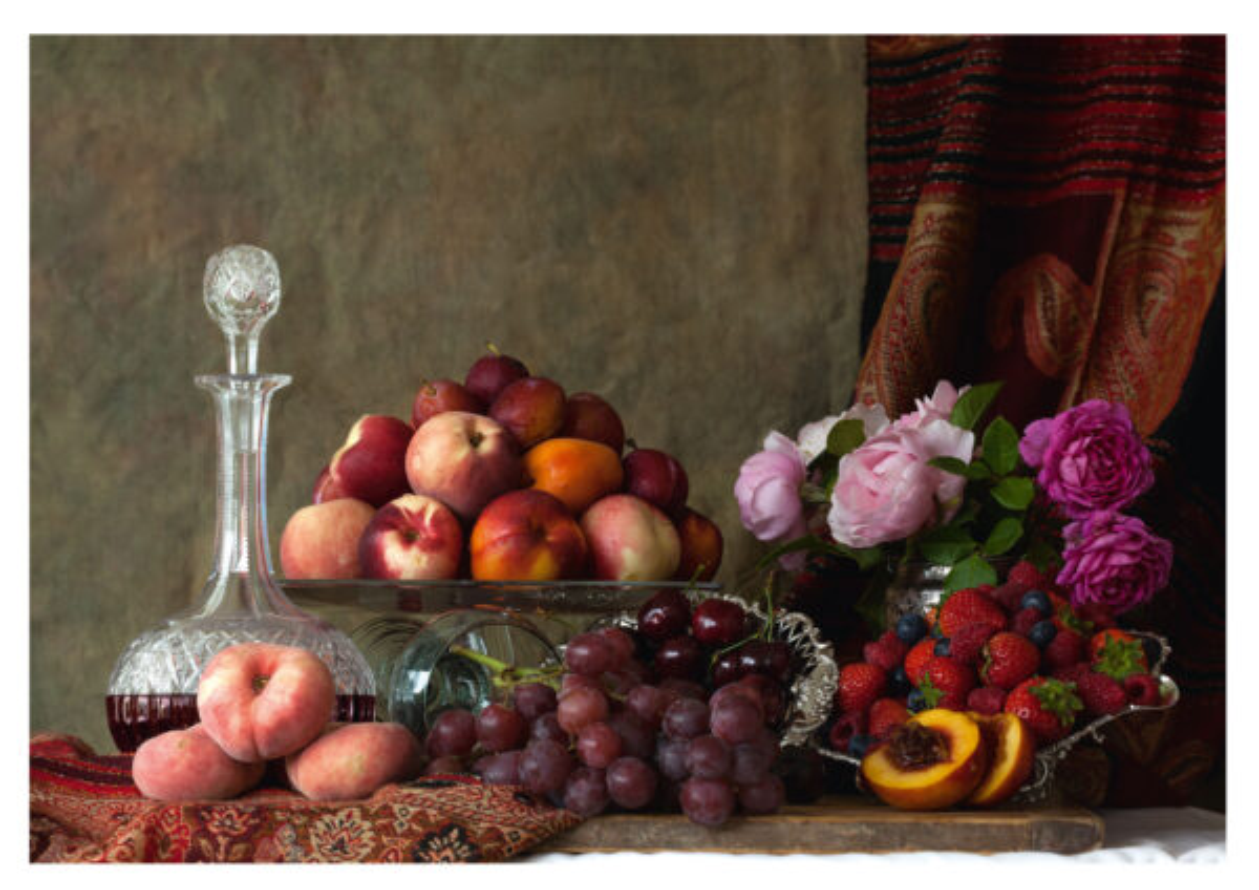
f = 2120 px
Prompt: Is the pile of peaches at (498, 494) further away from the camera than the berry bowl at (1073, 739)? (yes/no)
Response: Yes

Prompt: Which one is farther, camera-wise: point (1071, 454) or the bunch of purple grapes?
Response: Point (1071, 454)

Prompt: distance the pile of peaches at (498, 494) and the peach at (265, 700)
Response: Approx. 290 mm

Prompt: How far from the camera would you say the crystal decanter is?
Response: Approx. 1223 mm

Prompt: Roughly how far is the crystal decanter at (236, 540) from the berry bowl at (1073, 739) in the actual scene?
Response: Approx. 483 mm

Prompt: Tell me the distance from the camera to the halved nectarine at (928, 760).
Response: Approx. 1078 mm

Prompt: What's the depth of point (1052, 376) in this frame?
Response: Approx. 1534 mm

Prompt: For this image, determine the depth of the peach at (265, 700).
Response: Approx. 1078 mm

